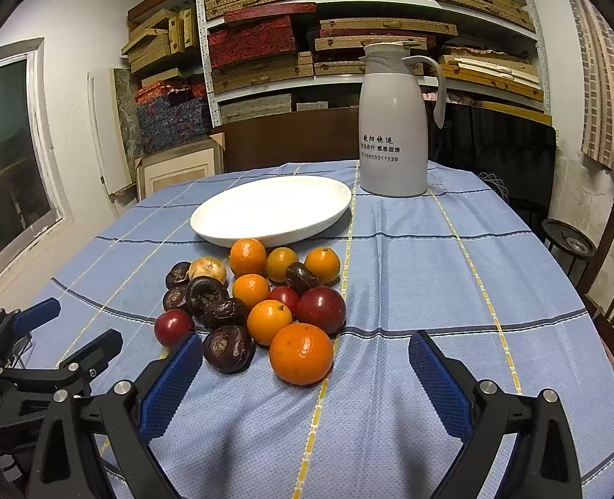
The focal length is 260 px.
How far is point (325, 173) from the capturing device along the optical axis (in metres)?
0.606

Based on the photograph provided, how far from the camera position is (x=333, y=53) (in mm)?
987

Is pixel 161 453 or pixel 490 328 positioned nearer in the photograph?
pixel 161 453

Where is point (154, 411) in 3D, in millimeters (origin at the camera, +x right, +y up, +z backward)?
(-50, -52, -60)

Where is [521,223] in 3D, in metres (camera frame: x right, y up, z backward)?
(0.339, 0.046, -0.301)

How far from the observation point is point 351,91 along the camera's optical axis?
3.672 feet

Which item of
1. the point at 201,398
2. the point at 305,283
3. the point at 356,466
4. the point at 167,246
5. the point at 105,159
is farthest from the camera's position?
the point at 105,159

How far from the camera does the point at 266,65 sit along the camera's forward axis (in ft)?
3.342

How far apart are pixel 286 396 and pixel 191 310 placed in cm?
12.2

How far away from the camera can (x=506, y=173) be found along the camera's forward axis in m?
1.068

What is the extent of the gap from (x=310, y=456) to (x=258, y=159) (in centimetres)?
130.3

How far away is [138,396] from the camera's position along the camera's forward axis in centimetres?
6.0

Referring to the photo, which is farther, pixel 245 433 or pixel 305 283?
pixel 305 283

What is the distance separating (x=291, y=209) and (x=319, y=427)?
1.135 ft

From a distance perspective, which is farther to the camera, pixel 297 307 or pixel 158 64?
pixel 158 64

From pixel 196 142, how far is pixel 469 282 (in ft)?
4.595

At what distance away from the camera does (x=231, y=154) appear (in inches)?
49.39

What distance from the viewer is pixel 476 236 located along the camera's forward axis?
30.5 cm

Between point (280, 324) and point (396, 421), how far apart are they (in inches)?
4.37

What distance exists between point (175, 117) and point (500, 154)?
1883 mm

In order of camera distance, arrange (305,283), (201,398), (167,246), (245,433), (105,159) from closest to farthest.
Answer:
(245,433) < (201,398) < (305,283) < (167,246) < (105,159)

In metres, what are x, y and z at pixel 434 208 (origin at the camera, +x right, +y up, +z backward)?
(0.217, 0.072, -0.398)

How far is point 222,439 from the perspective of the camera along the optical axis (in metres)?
0.132
